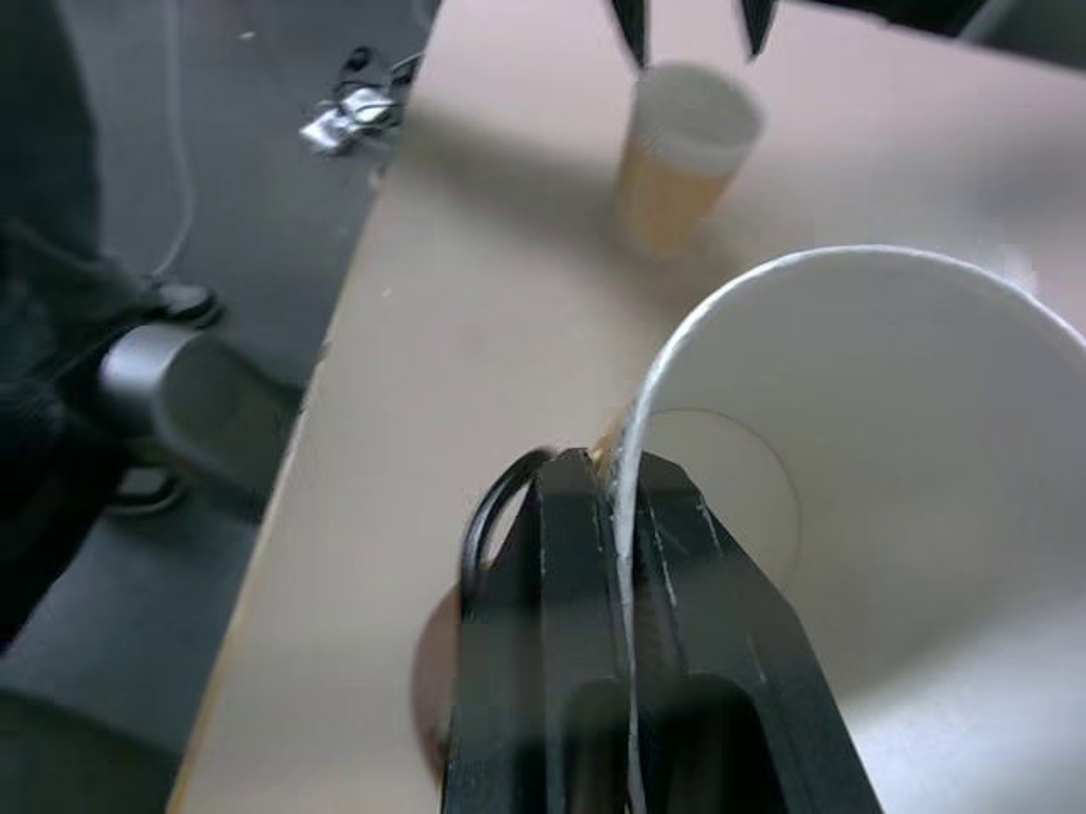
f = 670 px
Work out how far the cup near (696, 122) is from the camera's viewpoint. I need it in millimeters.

The depth is 332 mm.

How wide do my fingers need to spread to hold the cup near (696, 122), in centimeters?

6.0 cm, roughly.

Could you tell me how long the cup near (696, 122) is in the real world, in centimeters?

around 9.7 cm

